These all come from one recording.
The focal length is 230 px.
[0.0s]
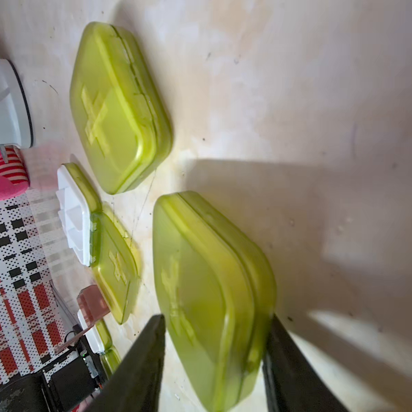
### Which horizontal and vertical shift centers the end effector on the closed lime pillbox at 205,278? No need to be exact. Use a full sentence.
The in-plane displacement between the gripper axis and the closed lime pillbox at 205,278 amounts to 2 mm left and 29 mm up.

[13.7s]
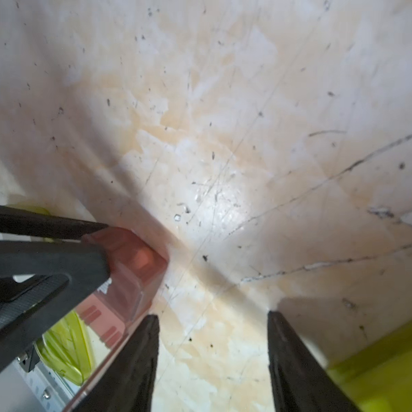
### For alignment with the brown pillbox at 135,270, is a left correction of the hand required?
yes

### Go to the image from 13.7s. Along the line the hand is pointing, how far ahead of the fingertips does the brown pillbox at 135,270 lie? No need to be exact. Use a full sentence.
The along-axis distance from the fingertips to the brown pillbox at 135,270 works out to 20 mm.

